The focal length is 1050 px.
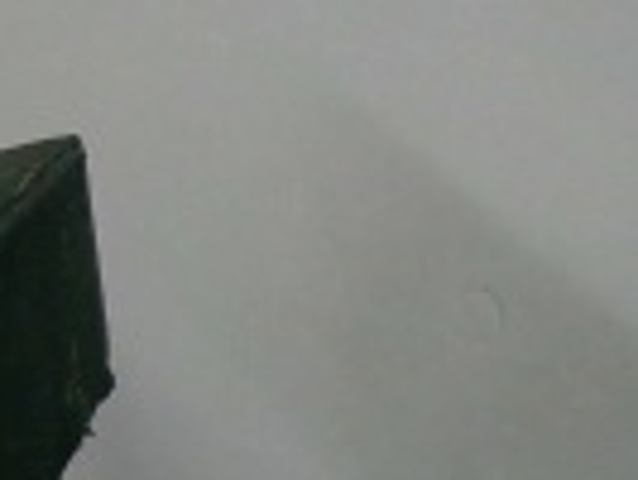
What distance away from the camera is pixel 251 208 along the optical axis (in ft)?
0.479

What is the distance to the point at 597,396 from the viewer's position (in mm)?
121

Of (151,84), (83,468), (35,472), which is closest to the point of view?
(35,472)

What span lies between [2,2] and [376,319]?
88 mm

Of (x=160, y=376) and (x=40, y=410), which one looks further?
(x=160, y=376)

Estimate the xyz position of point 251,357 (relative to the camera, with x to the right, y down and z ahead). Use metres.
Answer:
(-0.008, 0.015, 0.137)

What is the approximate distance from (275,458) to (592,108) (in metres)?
0.061

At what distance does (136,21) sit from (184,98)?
1.8 centimetres

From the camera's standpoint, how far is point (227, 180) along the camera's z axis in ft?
0.489

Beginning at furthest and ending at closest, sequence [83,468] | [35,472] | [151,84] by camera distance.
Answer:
[151,84]
[83,468]
[35,472]

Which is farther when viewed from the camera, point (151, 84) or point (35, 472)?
point (151, 84)

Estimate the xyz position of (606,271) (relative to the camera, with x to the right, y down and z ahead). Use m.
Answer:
(0.036, 0.004, 0.127)

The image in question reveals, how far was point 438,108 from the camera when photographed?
143mm

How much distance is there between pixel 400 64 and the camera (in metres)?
0.148

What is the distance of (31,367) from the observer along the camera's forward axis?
3.55 inches

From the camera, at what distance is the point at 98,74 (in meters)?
0.164

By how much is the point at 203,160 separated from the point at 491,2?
4.7 cm

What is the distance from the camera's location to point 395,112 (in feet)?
0.476

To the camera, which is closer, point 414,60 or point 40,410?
point 40,410

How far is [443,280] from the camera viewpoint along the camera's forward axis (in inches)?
5.24

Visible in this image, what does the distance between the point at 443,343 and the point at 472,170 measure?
24 mm

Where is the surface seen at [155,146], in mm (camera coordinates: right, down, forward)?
(-23, -14, 155)

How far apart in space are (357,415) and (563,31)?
6.0 centimetres
